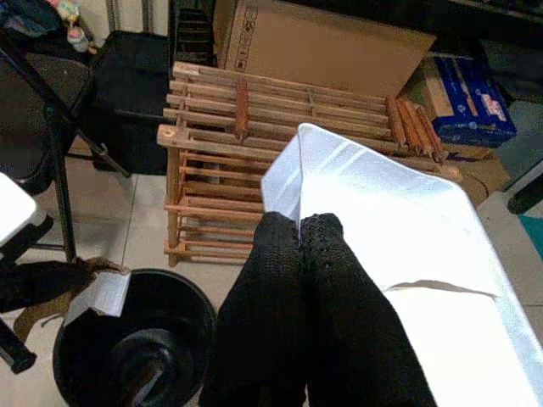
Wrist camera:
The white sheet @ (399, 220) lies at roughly 155 mm from the camera.
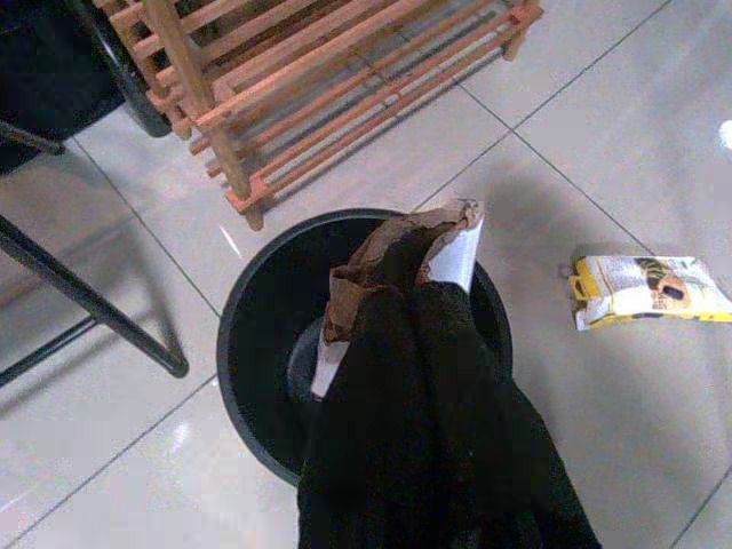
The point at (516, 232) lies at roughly 703 mm from the camera.
